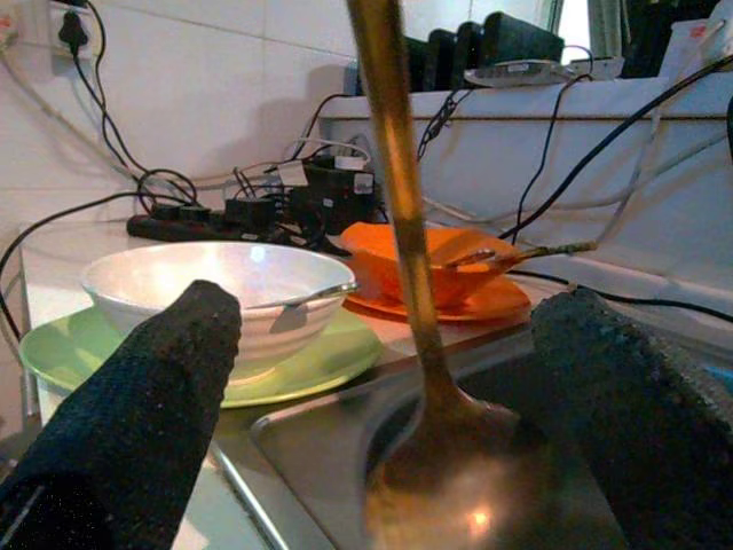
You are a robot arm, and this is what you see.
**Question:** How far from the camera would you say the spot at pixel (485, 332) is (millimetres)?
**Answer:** Looks like 404 mm.

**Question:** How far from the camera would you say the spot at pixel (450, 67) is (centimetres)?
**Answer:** Approximately 75.0 cm.

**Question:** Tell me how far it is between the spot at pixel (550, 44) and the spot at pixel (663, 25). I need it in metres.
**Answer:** It comes to 0.238 m.

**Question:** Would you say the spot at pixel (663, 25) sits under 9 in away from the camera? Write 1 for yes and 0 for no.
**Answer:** 0

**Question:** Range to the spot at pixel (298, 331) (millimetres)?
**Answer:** Estimated at 247 mm.

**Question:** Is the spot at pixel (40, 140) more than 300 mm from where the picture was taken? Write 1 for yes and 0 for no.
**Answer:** 1

